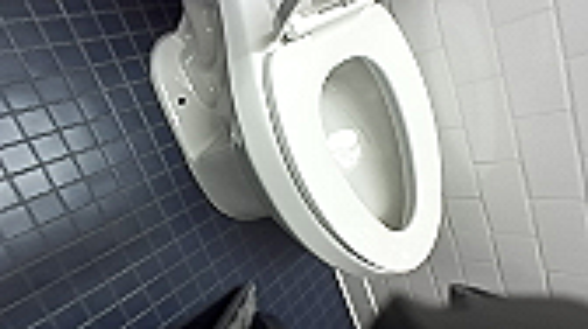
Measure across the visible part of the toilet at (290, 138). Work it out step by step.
True size ≈ 56.8 cm
Endpoints: (176, 138), (435, 138)
Size in pixels = 435 - 176 = 259 px
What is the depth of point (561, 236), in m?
0.543
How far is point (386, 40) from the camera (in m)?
0.542
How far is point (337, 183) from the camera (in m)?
0.439
